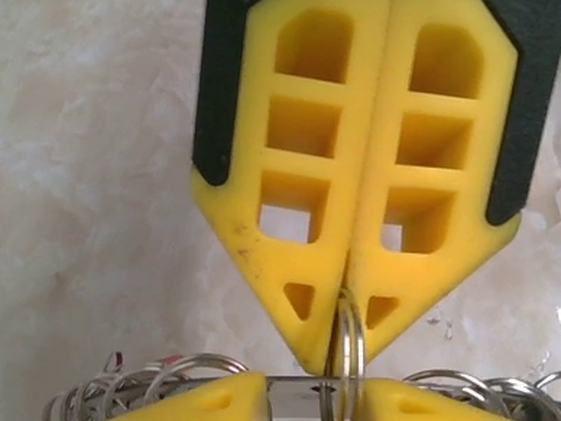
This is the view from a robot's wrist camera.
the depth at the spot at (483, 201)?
8.6 centimeters.
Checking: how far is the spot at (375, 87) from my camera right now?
8.2 centimeters.
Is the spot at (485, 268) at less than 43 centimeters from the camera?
Yes.
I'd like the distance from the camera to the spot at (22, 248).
36.3 centimeters.
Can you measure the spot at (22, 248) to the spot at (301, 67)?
32.0 centimeters.
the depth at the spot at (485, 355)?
27.9 centimeters.
